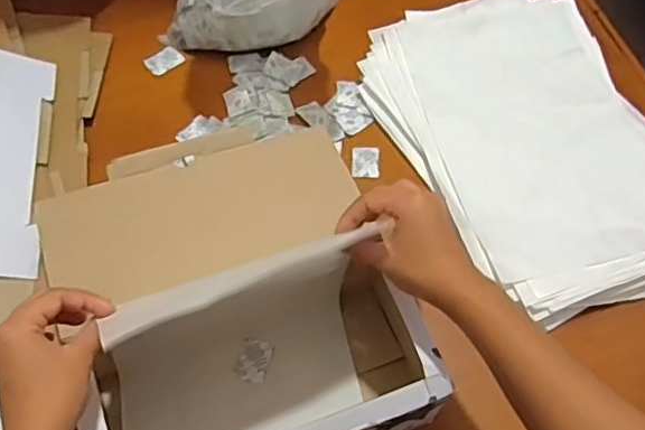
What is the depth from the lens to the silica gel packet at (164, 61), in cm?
77.0
